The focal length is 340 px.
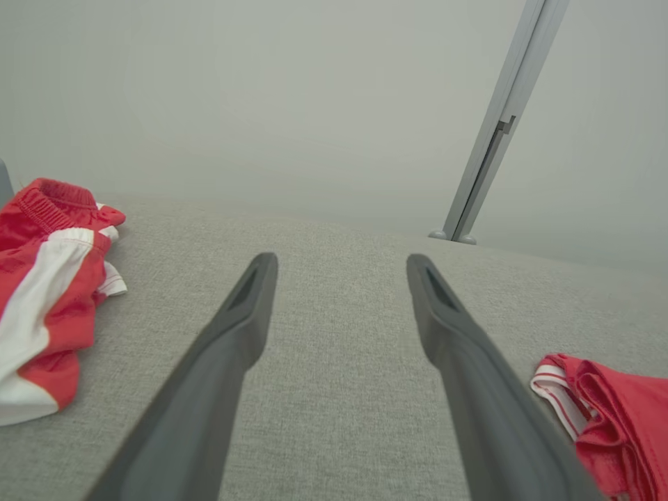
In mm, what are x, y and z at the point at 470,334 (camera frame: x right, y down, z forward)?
(30, 18, 73)

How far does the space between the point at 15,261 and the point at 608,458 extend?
1.158ft

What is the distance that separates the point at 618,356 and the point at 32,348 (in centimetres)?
42.2

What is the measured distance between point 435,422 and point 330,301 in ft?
0.403

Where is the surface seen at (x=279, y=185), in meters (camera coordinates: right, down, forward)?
(-0.113, -0.136, 0.716)

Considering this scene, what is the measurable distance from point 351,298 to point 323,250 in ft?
0.272

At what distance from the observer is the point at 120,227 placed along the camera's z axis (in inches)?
14.01

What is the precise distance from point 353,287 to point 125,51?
619 mm

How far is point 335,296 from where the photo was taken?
0.990ft

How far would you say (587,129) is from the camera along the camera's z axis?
2.011ft

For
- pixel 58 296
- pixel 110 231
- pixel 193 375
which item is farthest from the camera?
pixel 110 231

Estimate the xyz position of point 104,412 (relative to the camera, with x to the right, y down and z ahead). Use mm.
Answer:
(-127, 89, 193)

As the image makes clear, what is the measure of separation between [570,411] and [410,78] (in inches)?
21.91

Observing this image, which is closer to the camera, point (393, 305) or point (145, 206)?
point (393, 305)

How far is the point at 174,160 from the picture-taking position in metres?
0.703

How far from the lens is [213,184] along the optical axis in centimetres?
72.6

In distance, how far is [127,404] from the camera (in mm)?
199

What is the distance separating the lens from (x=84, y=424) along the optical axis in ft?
0.612

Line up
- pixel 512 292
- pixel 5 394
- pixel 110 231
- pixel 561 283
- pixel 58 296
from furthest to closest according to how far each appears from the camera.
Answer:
pixel 561 283 → pixel 512 292 → pixel 110 231 → pixel 58 296 → pixel 5 394

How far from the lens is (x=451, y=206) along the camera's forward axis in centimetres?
71.5

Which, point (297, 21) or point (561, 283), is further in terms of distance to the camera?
point (297, 21)

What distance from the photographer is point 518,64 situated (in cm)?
56.9
